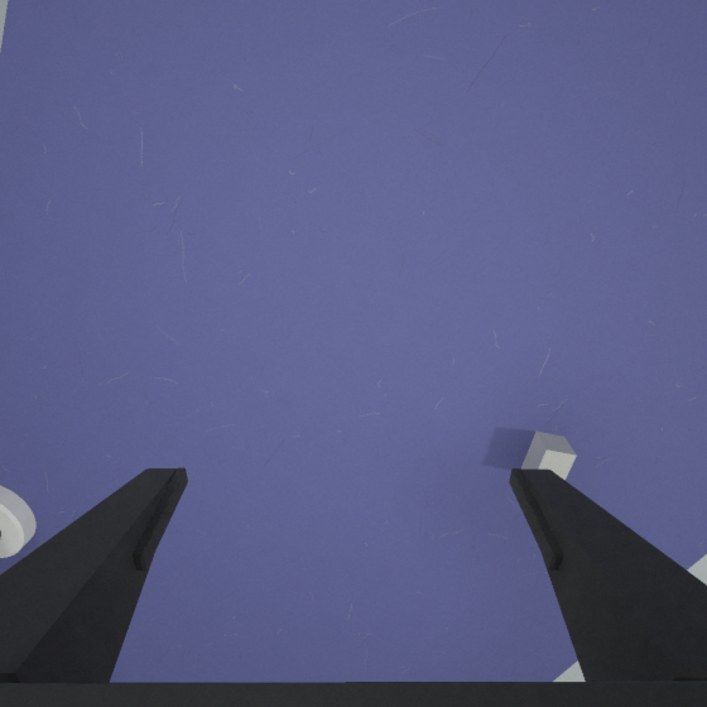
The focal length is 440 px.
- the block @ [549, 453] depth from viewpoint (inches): 14
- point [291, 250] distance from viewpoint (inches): 14
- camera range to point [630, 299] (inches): 13
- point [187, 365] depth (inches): 15
